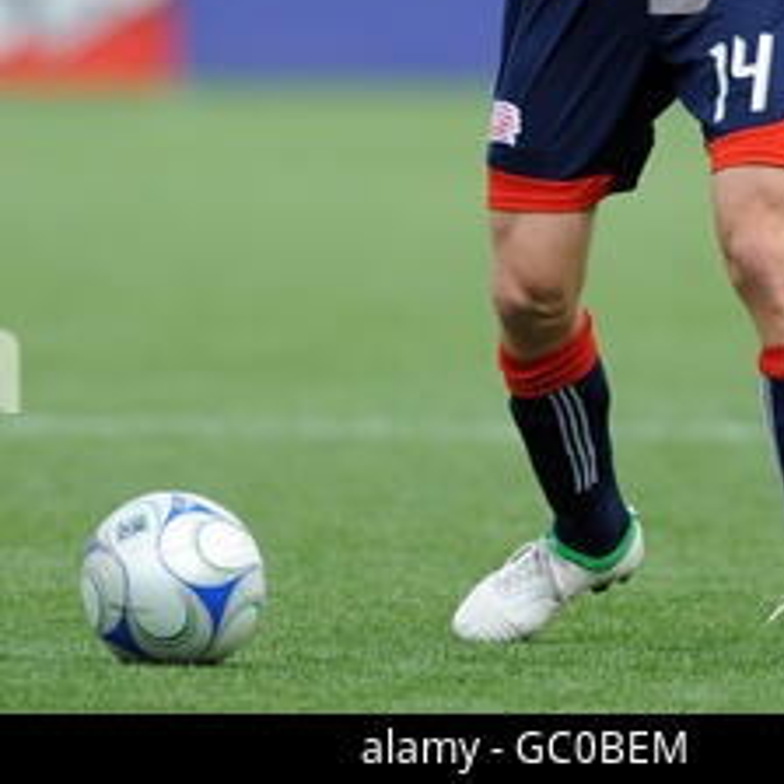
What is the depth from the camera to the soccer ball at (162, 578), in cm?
1042.2
